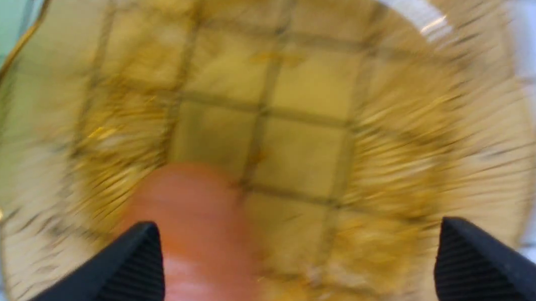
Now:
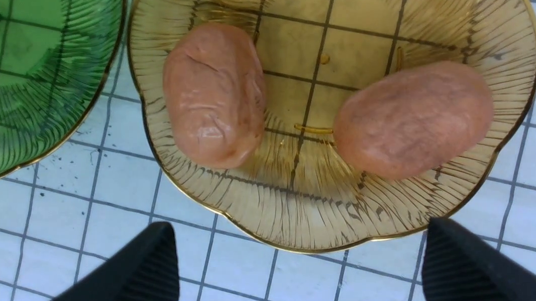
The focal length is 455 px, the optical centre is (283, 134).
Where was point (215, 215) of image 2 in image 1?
out of view
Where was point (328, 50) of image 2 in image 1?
[264, 145]
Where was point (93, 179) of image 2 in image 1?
out of view
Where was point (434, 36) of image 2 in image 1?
[401, 126]
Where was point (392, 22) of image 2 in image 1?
[346, 106]
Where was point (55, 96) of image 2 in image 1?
out of view
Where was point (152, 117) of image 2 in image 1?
[12, 247]
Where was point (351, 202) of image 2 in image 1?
out of view
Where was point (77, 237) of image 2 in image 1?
out of view
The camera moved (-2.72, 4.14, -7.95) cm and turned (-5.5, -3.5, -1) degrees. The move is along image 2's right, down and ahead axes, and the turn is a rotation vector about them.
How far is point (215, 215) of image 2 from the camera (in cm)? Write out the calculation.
Match in image 1: out of view, so can't triangulate
Depth ≈ 33.6 cm
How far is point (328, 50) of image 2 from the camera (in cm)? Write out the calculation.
Match in image 1: (264, 145)
Lens distortion: small
Without the rotation = (264, 145) rotated by (5.5, 3.5, 1) degrees = (292, 101)
Disparity in y = 101 - 50 = 51 px
Pixels from centre = 101 - 134 = -33 px
Depth = (focal length · move down - pixels from centre · move ahead) / disparity = (455 · 4.14 - (-33) · (-7.95)) / 51 = (1883.7 - 262.35) / 51 = 1621.35 / 51 = 31.8 cm
